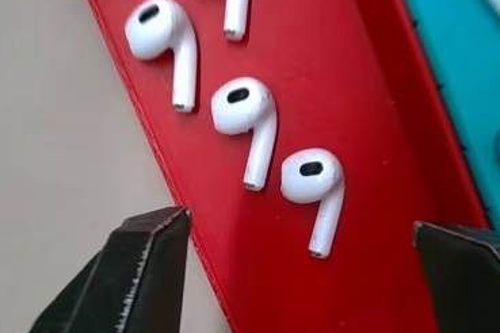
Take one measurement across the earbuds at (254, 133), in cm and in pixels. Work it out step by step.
Real size ~ 2.5 cm
Edge pixels: (229, 83), (269, 163)
Size in pixels = sqrt((269 - 229)**2 + (163 - 83)**2) = 89 px
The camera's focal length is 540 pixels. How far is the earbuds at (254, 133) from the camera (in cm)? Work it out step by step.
Distance from the camera = focal length * real size / size in pixels = 540 * 2.5 / 89 = 15.2 cm
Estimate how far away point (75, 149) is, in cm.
15.0
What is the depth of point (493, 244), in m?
0.079
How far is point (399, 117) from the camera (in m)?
0.153
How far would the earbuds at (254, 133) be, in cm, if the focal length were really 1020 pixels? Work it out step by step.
Distance from the camera = focal length * real size / size in pixels = 1020 * 2.5 / 89 = 28.7 cm
